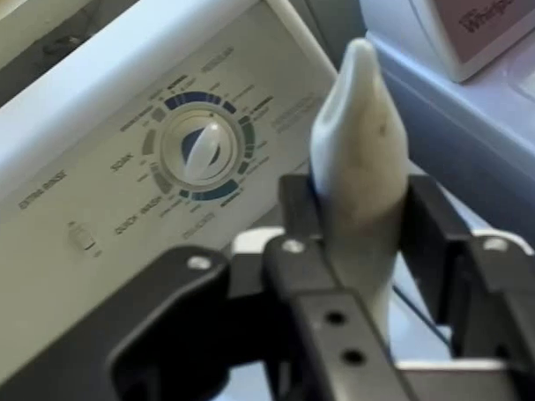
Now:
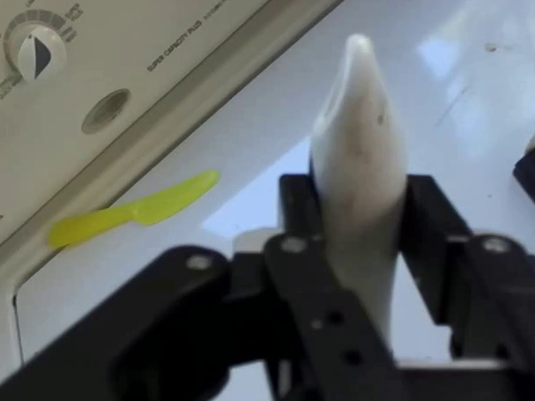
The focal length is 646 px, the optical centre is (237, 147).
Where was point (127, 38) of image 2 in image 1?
[3, 358]
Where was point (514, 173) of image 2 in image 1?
out of view
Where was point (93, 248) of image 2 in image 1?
out of view
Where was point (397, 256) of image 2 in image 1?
on the gripper
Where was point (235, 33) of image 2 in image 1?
hidden
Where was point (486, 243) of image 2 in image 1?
on the gripper
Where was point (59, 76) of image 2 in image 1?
out of view
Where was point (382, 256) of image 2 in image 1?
on the gripper
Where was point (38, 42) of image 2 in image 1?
out of view
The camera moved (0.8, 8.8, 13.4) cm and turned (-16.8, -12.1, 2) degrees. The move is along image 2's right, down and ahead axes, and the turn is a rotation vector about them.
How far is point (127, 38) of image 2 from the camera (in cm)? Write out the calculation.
Same point in image 1: (3, 358)
Lens distortion: small
Without the rotation = (3, 358) rotated by (16.8, 12.1, -2) degrees = (160, 161)
Disparity in y = 161 − 38 = 123 px
Pixels from centre = 161 − 147 = 14 px
Depth = (focal length × move down − pixels from centre × move ahead) / disparity = (646 × 8.8 − 14 × 13.4) / 123 = (5684.8 − 187.6) / 123 = 5497.2 / 123 = 44.7 cm
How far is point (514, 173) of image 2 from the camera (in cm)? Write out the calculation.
Same point in image 1: out of view, so can't triangulate
Estimated depth ≈ 31.2 cm
